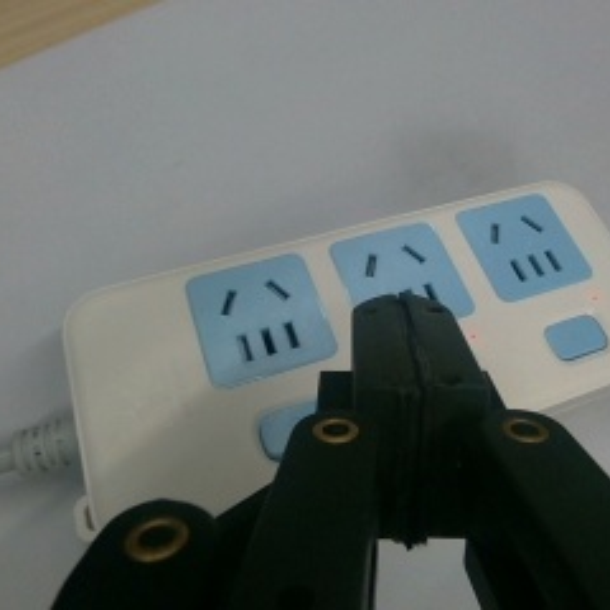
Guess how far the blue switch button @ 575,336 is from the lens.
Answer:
I'd say 0.158 m.
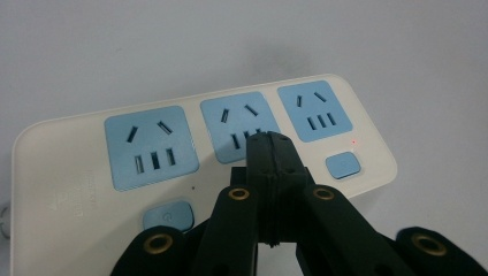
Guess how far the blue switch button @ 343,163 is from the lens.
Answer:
I'd say 0.123 m.
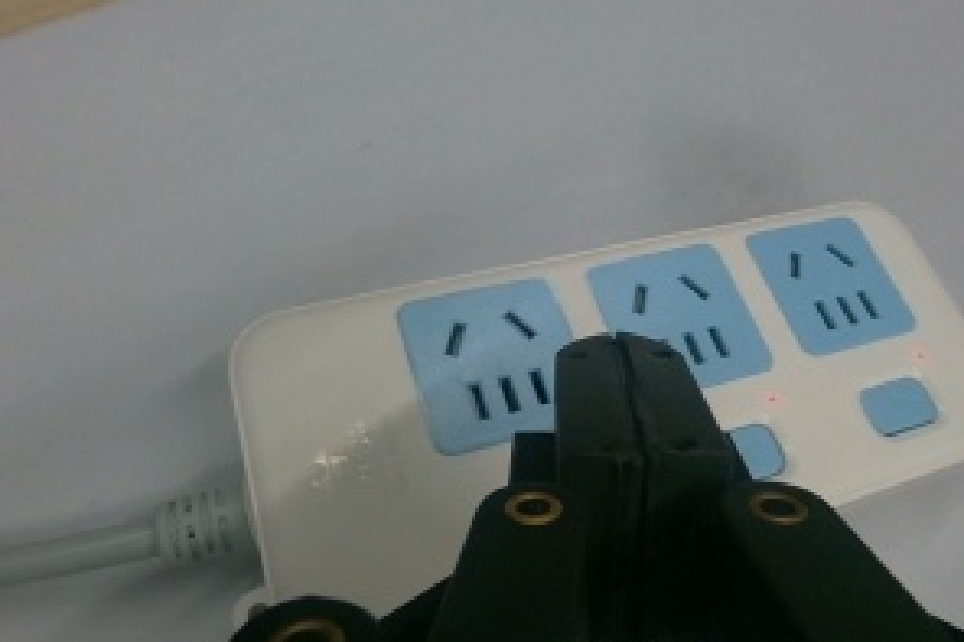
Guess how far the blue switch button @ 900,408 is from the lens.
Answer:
I'd say 0.157 m.
